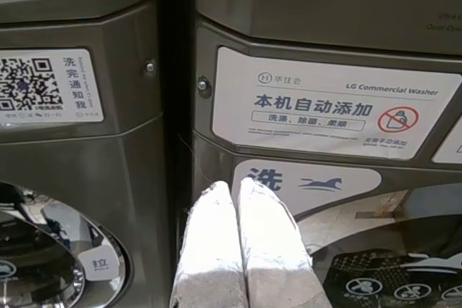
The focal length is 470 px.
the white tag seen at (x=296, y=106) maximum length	0.190 m
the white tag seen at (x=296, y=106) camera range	0.398 m
